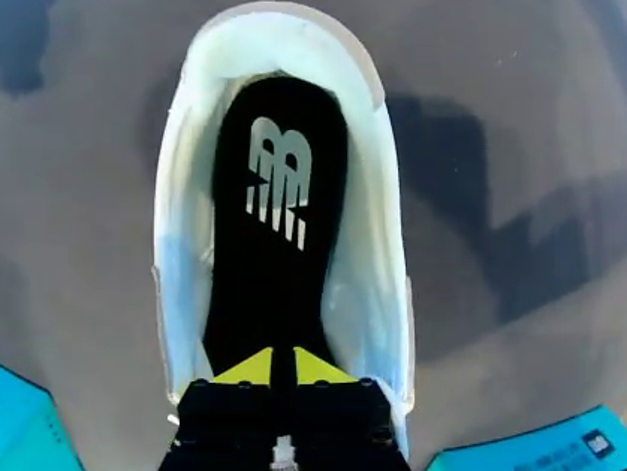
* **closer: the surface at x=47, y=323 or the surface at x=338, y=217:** The surface at x=338, y=217
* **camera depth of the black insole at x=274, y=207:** 6 in
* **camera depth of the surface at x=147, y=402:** 8 in
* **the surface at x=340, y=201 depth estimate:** 6 in
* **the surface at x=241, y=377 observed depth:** 3 in
